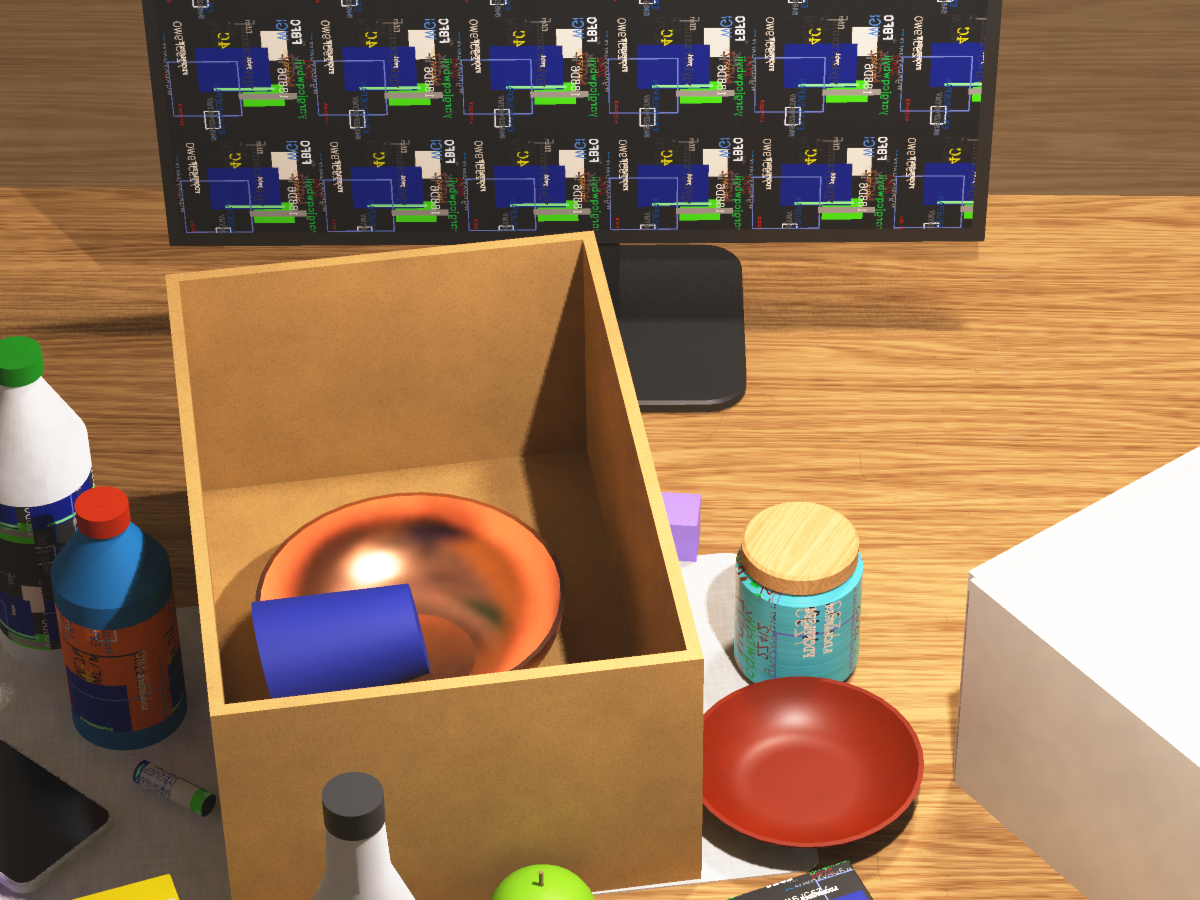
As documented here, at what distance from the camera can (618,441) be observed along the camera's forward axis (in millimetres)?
2065

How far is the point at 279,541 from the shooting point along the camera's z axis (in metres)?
2.18

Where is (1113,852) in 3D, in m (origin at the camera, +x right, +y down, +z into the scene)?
(0.279, 0.218, 1.910)

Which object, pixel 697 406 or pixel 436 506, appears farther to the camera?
pixel 697 406

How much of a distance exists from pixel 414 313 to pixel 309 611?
26.6 centimetres

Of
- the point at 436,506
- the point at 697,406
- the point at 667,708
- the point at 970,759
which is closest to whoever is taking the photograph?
the point at 667,708

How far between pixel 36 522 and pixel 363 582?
212 mm

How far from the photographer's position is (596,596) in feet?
7.01

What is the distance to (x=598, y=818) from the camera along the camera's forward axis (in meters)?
1.92

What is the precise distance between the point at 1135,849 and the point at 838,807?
18.7cm

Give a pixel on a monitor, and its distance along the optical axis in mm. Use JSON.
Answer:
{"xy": [582, 139], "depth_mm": 2232}

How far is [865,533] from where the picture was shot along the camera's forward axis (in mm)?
2185

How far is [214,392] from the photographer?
216.6 centimetres

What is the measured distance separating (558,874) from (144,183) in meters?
2.01

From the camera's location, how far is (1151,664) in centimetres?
186.6

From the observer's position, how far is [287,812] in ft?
6.17

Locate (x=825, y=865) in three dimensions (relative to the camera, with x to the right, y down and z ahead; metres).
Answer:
(0.126, 0.233, 1.973)

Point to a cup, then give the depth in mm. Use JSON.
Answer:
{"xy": [339, 640], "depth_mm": 1945}
